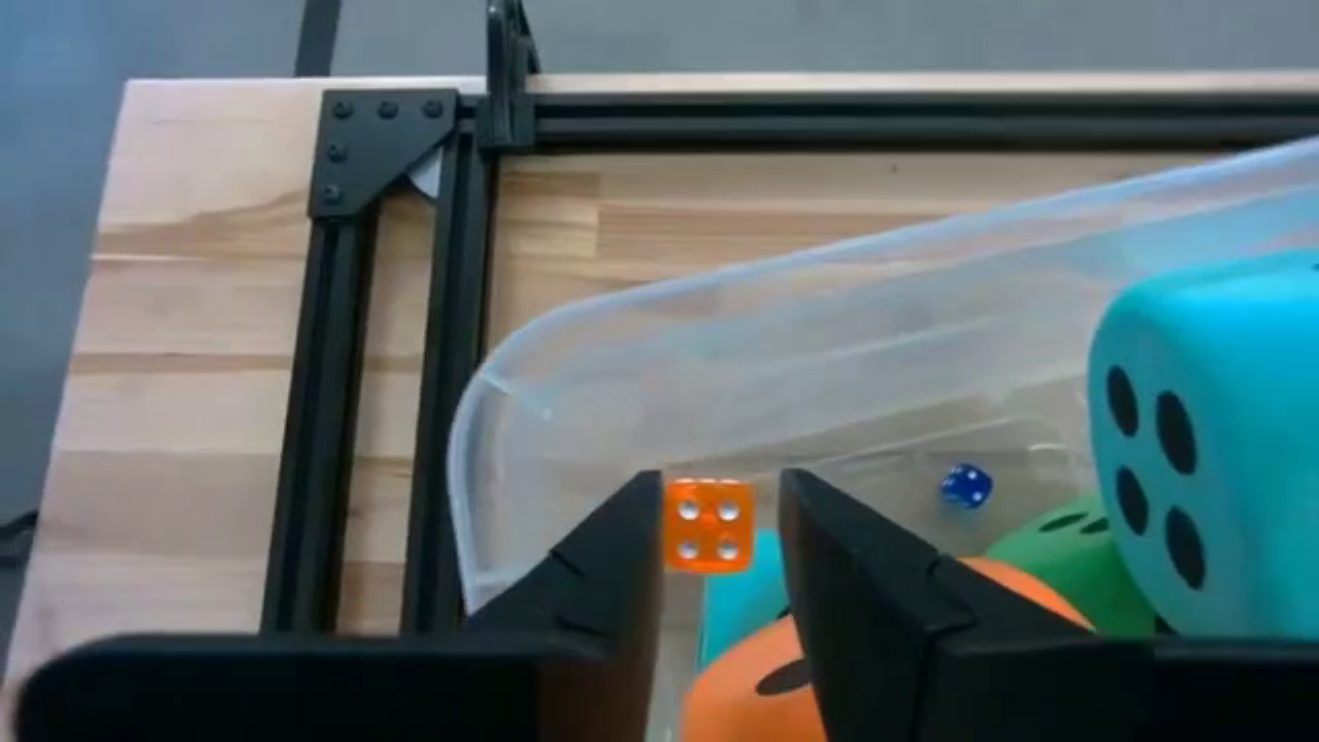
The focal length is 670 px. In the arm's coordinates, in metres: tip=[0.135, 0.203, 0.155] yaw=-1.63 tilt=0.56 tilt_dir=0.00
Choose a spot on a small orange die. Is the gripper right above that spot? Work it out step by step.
Small orange die: pixel (707, 503)
Spot straight below the gripper: (726, 494)
Offset right in the picture ≈ -0.003 m
Offset up in the picture ≈ -0.001 m
Picture right, in the arm's axes = (cos(yaw), sin(yaw)) = (cos(-1.63), sin(-1.63)) = (-0.059, -0.998)
Picture up, in the arm's axes = (-sin(yaw), cos(yaw)) = (0.998, -0.059)
Move = offset right * picture right + offset up * picture up = -0.003 * (-0.059, -0.998) + (-0.001) * (0.998, -0.059) = (-0.001, 0.003) m
Target = tip + move = (0.135, 0.203) + (-0.001, 0.003) = (0.134, 0.206) m
Distance to move = sqrt((-0.001)^2 + 0.003^2) = 0.003 m
Lined up (within 0.02 m)? 0.003 < 0.02, so yes
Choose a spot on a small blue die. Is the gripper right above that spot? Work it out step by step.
Small blue die: pixel (969, 485)
Spot straight below the gripper: (726, 494)
Offset right in the picture ≈ 0.105 m
Offset up in the picture ≈ 0.009 m
Picture right, in the arm's axes = (cos(yaw), sin(yaw)) = (cos(-1.63), sin(-1.63)) = (-0.059, -0.998)
Picture up, in the arm's axes = (-sin(yaw), cos(yaw)) = (0.998, -0.059)
Move = offset right * picture right + offset up * picture up = 0.105 * (-0.059, -0.998) + 0.009 * (0.998, -0.059) = (0.003, -0.105) m
Target = tip + move = (0.135, 0.203) + (0.003, -0.105) = (0.138, 0.098) m
Distance to move = sqrt(0.003^2 + (-0.105)^2) = 0.105 m
Lined up (within 0.02 m)? 0.105 >= 0.02, so no
